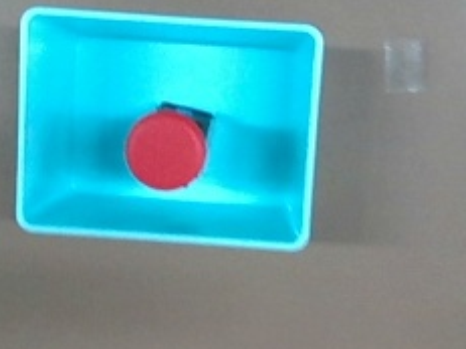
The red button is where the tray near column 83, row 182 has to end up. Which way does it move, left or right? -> right
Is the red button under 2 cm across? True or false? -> false
